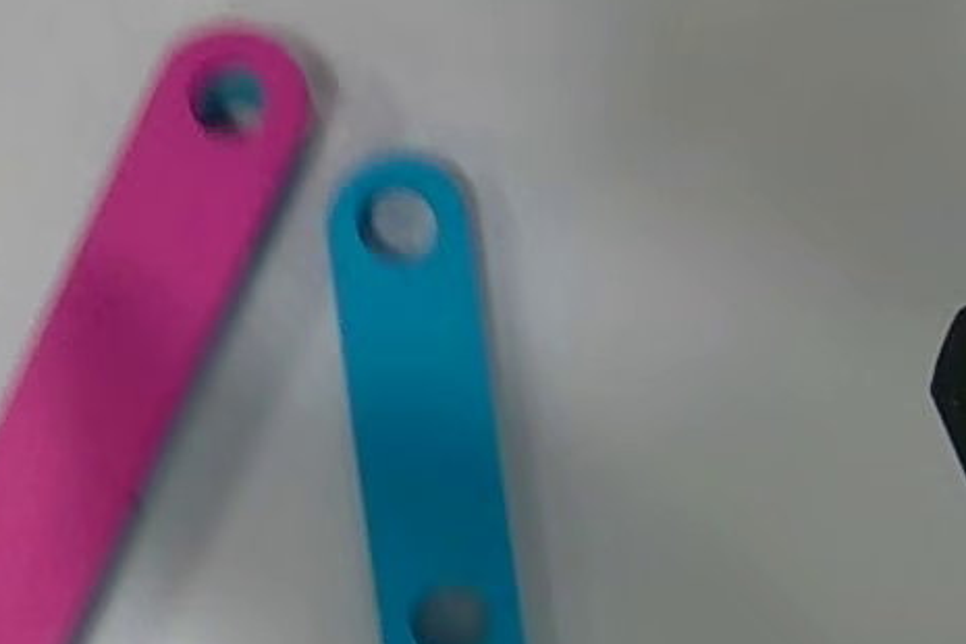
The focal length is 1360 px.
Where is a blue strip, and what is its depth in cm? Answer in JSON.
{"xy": [431, 489], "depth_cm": 16.8}
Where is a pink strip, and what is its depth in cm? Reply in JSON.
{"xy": [198, 181], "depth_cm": 16.6}
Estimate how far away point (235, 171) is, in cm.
16.6
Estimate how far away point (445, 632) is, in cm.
17.1
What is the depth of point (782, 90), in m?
0.170
